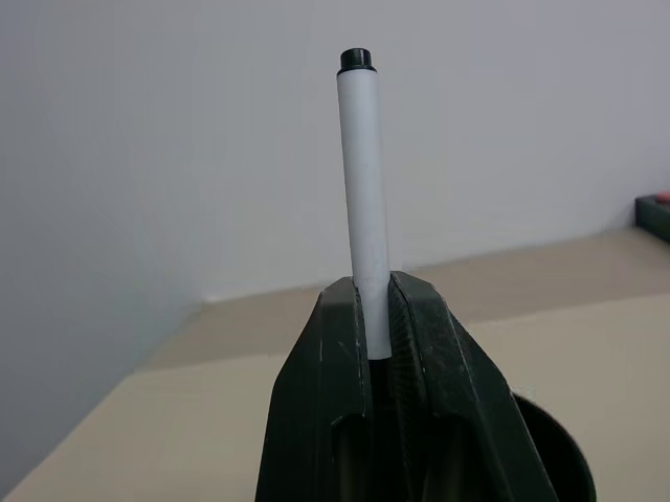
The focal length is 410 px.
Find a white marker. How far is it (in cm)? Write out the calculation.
Location: (357, 77)
Opposite edges: (355, 48), (374, 359)
Apparent size = √((374 − 355)² + (359 − 48)²) = 312 px
True size ≈ 7.0 cm
Distance from the camera = focal length × true size ÷ apparent size = 410 × 7.0 ÷ 312 = 9.2 cm
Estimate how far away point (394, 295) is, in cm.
8.4
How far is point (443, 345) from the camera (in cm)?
6.7
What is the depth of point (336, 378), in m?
0.063
